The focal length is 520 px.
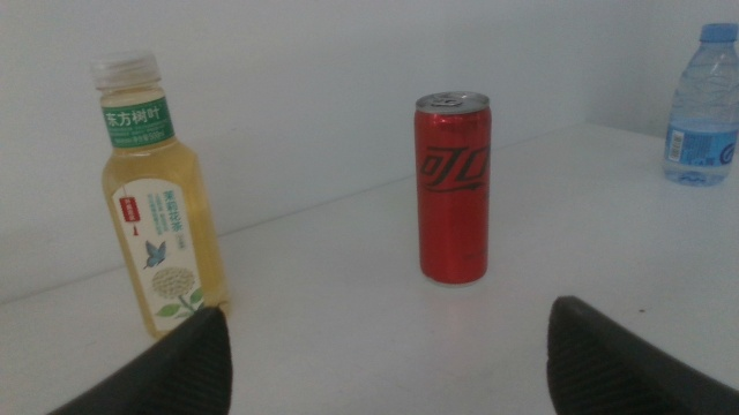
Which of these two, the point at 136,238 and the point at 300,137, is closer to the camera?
the point at 136,238

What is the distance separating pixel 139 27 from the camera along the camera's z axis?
455 mm

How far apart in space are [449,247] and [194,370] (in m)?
0.33

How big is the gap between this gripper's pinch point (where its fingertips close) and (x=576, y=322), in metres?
0.04

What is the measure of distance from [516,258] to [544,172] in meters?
0.24

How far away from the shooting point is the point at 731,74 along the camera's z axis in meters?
0.51

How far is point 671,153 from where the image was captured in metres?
0.56

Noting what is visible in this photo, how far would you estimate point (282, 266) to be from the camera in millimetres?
501

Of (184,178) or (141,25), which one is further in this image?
(141,25)

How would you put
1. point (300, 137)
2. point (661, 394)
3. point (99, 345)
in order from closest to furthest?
point (661, 394) → point (99, 345) → point (300, 137)

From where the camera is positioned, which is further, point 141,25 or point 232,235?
point 232,235

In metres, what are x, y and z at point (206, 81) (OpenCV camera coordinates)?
(-0.155, -0.121, 0.498)

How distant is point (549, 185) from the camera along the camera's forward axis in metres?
0.63

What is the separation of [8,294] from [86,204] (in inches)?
4.15

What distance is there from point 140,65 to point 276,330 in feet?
0.70

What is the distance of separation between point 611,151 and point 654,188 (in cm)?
14.9

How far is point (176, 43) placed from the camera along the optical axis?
474 mm

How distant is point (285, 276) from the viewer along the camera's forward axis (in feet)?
1.59

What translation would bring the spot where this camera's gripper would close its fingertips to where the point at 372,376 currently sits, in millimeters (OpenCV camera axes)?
(-2, 81, 231)

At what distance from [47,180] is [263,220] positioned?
205mm

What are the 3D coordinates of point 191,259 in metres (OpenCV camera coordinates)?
(-0.129, 0.037, 0.378)

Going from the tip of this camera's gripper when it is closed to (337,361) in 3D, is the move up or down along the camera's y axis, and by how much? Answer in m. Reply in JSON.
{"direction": "down", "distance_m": 0.076}

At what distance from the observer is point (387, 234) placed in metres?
0.55

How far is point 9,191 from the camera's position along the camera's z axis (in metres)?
0.45

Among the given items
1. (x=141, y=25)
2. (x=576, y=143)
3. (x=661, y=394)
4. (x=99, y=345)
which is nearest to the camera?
(x=661, y=394)

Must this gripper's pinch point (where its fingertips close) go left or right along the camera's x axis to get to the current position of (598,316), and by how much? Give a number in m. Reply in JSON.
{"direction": "right", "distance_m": 0.042}

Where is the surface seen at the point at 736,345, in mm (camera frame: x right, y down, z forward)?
(243, 91, 347)
